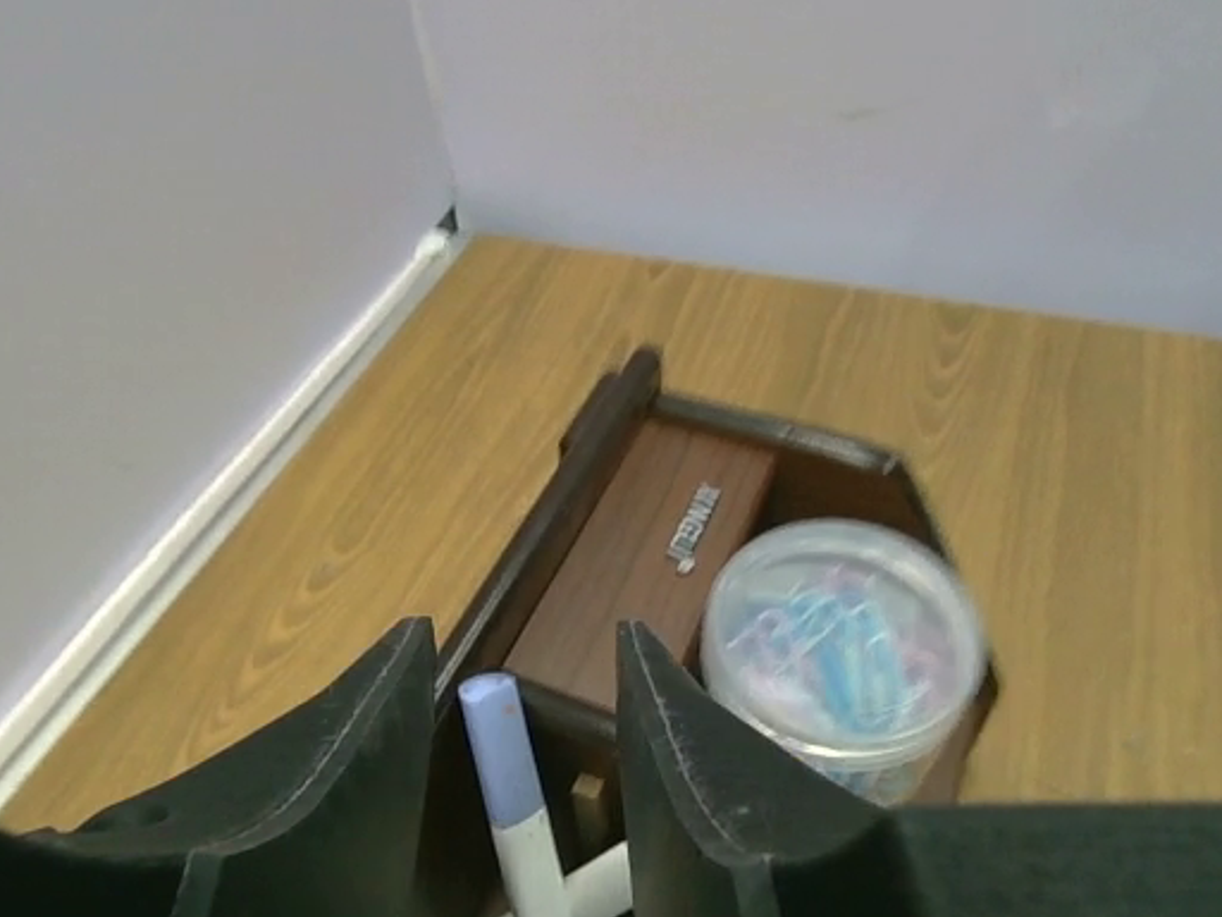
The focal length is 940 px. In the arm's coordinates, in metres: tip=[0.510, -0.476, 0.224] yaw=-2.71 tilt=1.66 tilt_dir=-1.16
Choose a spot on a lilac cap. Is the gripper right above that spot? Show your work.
Lilac cap: at (492, 703)
Spot straight below the gripper: (587, 873)
Gap right in the image: about -0.014 m
Gap up in the image: about 0.017 m
Image right, in the arm's axes = (cos(yaw), sin(yaw)) = (cos(-2.71), sin(-2.71)) = (-0.908, -0.418)
Image up, in the arm's axes = (-sin(yaw), cos(yaw)) = (0.418, -0.908)
Move = gap right * image right + gap up * image up = -0.014 * (-0.908, -0.418) + 0.017 * (0.418, -0.908) = (0.020, -0.010) m
Target = tip + move = (0.510, -0.476) + (0.020, -0.010) = (0.530, -0.486) m
Length of the move = sqrt(0.020^2 + (-0.010)^2) = 0.022 m
Lined up (within 0.02 m)? 0.022 >= 0.02, so no
